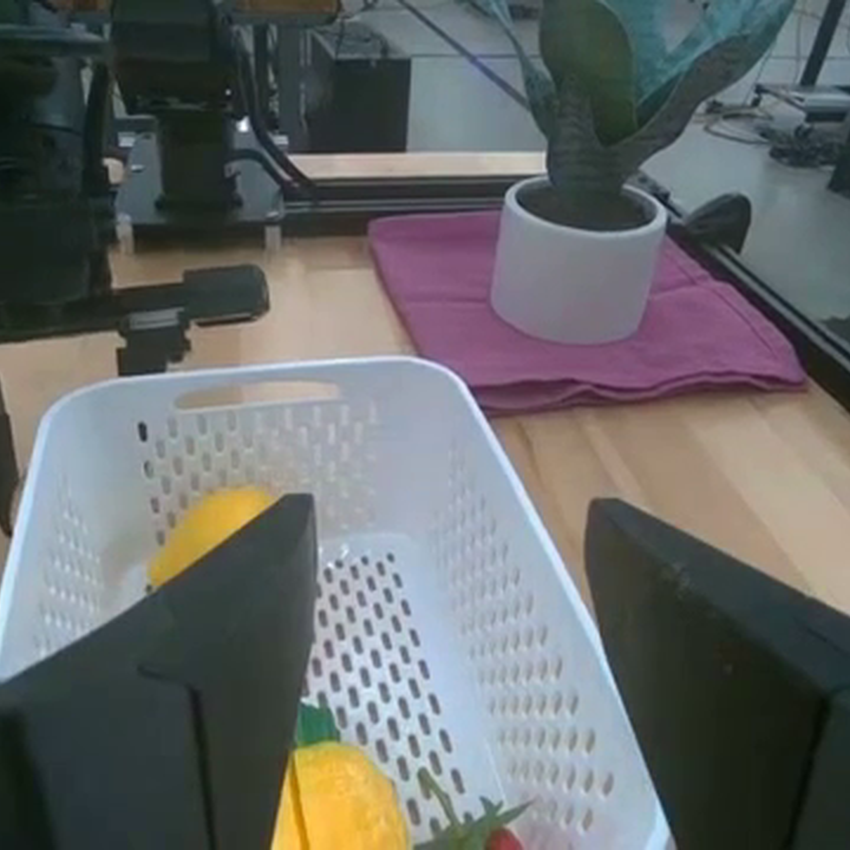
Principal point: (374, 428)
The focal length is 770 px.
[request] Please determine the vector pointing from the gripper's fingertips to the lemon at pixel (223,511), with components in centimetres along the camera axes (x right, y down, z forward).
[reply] [-6.7, 1.6, 18.3]
